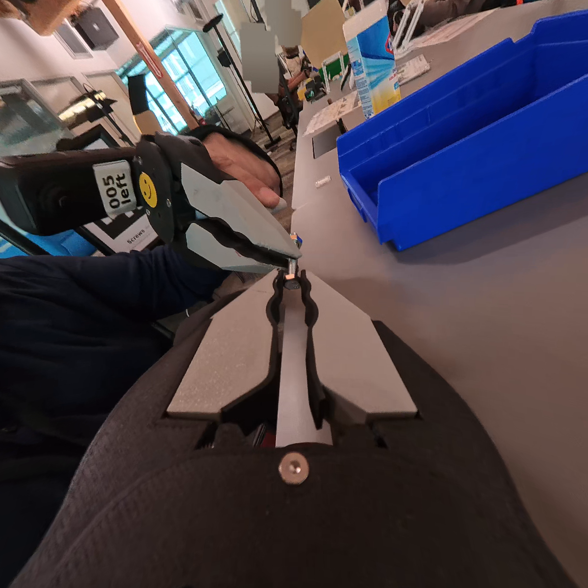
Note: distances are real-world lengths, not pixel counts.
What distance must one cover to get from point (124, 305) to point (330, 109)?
1103 mm

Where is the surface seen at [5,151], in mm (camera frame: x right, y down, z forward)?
(-3476, -1712, 3040)

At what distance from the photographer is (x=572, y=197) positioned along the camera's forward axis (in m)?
0.251

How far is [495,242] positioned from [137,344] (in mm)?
472

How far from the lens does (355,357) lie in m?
0.079

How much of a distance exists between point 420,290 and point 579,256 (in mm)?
122

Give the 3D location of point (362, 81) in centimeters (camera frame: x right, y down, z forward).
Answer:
(15.2, -46.5, 55.7)

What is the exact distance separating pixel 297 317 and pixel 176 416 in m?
0.262

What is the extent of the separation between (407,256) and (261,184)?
0.665ft

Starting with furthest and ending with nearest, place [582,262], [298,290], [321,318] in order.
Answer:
[298,290], [582,262], [321,318]

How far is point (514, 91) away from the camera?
1.188 ft

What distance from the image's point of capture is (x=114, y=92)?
461.1 cm

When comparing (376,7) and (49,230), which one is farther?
(376,7)

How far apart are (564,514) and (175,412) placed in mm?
202

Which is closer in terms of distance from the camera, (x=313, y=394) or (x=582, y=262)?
(x=313, y=394)

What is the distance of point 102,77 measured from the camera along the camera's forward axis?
4.437 metres

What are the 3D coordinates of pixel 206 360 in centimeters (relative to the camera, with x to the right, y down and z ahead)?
(-2.7, 2.1, 7.8)

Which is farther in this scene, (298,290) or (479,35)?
(479,35)

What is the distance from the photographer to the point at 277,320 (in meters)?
0.113

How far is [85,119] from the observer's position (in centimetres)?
152.4

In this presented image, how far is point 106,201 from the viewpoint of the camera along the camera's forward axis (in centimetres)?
19.0

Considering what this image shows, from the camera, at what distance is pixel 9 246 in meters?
1.333

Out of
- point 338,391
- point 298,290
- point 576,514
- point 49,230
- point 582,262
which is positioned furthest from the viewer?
point 298,290
